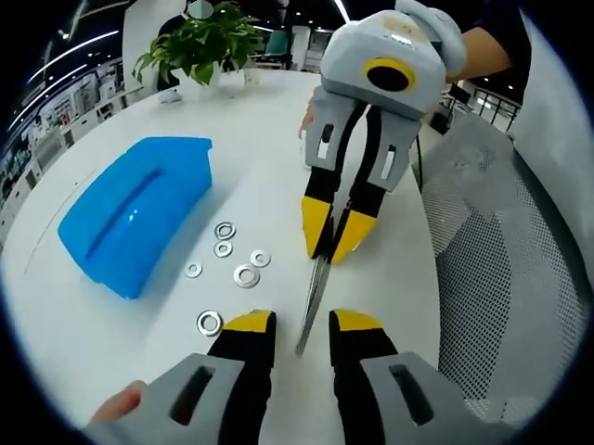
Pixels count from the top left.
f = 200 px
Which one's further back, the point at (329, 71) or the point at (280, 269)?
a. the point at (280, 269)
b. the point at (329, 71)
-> a
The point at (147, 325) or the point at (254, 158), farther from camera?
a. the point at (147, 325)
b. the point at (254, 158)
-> b
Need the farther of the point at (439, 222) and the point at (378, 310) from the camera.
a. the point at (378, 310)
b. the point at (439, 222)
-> b
